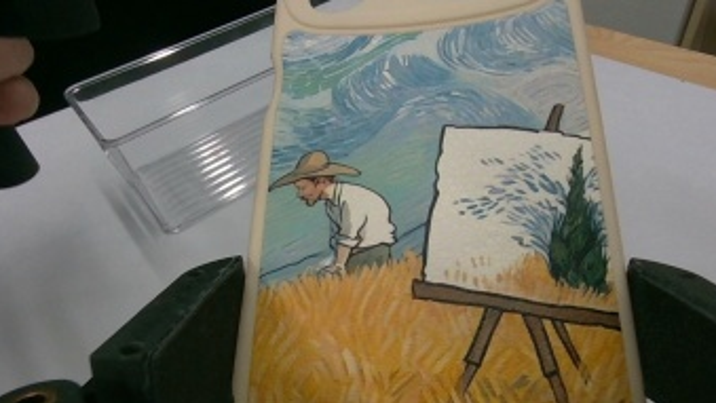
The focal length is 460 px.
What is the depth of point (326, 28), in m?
0.110
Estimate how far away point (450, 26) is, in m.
0.105
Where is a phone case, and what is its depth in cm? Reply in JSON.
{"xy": [438, 378], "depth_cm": 8.0}
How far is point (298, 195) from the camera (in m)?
0.093
